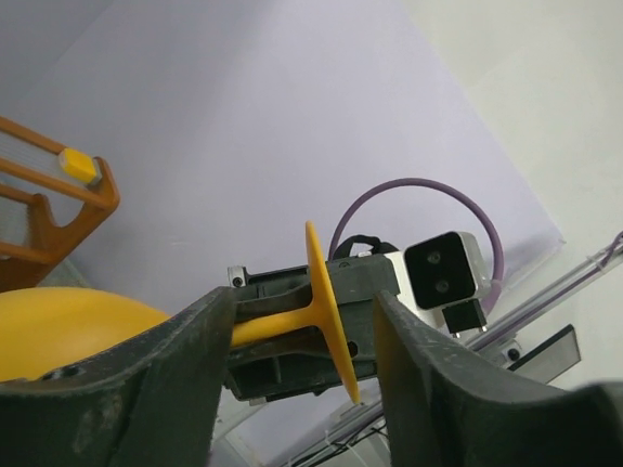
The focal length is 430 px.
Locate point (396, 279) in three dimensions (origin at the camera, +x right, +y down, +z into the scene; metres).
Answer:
(0.047, 0.025, 0.236)

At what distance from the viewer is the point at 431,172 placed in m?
0.882

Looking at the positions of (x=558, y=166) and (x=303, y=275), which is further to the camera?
(x=558, y=166)

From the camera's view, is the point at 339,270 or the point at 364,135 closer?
the point at 339,270

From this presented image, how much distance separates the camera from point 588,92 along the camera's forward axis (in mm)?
873

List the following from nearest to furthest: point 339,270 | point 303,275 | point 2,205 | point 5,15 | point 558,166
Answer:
point 339,270
point 303,275
point 2,205
point 5,15
point 558,166

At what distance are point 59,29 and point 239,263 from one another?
58.9 cm

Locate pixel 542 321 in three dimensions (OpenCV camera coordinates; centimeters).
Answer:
(52.8, 20.1, 94.9)

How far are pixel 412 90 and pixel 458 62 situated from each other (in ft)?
0.406

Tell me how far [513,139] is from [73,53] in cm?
95.6

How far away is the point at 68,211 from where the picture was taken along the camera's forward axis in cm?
71.6

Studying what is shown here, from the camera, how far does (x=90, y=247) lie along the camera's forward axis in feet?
3.143

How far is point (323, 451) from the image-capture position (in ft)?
2.926

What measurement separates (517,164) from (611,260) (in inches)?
10.55

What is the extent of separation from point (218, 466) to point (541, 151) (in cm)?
95.8

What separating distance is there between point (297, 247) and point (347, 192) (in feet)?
0.518

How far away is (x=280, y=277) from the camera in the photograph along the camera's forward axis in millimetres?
249

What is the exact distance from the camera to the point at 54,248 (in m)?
0.652

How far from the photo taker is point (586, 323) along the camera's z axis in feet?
3.105

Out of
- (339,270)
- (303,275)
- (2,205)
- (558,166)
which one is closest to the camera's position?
(339,270)

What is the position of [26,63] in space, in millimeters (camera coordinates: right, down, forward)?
(-578, -345, 868)

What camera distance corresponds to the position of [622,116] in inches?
34.44

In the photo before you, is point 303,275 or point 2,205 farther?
point 2,205
